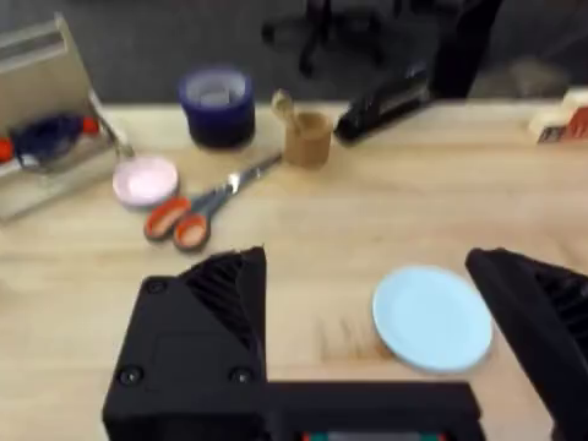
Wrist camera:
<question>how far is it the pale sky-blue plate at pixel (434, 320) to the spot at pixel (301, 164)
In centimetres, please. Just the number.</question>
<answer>25.3</answer>
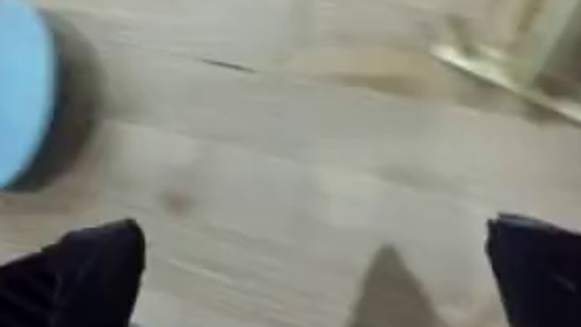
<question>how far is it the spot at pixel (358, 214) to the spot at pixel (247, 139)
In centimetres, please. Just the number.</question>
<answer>7.7</answer>
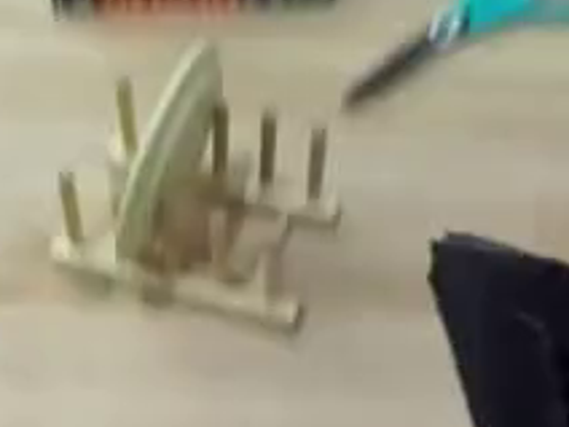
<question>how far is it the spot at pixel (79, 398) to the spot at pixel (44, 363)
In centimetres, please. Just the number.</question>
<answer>2.6</answer>
